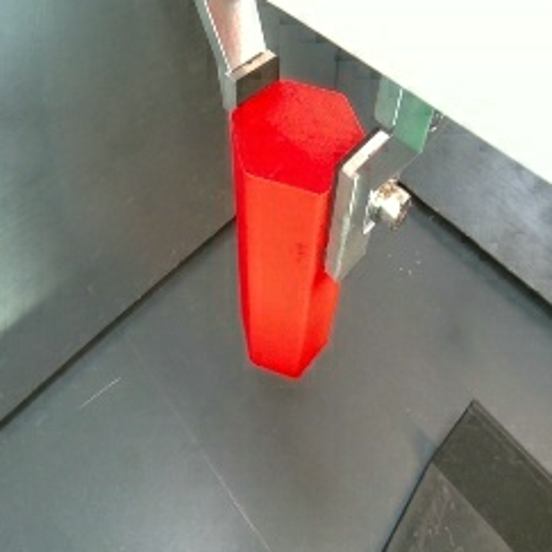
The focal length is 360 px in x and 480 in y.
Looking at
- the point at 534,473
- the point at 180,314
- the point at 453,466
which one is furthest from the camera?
the point at 180,314

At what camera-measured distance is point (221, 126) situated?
0.980 ft

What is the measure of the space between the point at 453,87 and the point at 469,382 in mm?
236

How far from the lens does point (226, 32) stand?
12.4 centimetres

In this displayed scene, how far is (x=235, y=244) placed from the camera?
30.7 centimetres

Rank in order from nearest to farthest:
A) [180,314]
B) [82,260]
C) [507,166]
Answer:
[82,260]
[180,314]
[507,166]

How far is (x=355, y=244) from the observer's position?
4.68 inches

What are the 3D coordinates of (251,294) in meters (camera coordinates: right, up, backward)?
(-0.011, -0.006, -0.154)

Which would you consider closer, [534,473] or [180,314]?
[534,473]

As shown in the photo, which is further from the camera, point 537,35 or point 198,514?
point 198,514

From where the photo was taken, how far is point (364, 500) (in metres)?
0.22

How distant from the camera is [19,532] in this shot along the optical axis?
20.5 cm

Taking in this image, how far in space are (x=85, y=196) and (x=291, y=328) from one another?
0.17 meters

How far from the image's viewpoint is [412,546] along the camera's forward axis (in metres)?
0.21

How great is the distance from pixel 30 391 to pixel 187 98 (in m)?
0.19

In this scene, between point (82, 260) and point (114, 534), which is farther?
point (82, 260)

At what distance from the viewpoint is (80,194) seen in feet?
0.79

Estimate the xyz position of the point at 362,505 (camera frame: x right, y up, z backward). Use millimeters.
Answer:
(54, -109, -222)

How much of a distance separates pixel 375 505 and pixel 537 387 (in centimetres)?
14.6

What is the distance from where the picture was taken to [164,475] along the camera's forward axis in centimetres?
22.3

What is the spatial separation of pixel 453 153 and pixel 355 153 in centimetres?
25.6

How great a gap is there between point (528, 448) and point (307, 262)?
0.22 meters

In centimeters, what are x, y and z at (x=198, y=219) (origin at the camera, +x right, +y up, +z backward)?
(-6.3, 3.5, -29.2)
